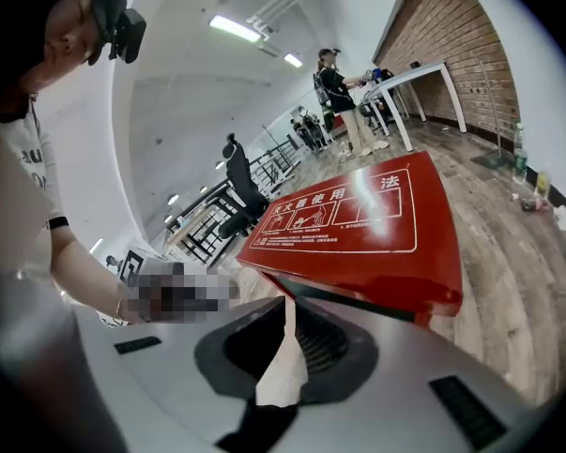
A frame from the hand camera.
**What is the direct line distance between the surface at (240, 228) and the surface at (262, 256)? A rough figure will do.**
1.0 meters

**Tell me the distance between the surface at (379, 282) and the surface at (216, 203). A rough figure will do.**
1.7 meters

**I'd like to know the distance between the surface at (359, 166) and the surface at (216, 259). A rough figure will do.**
2.7 meters

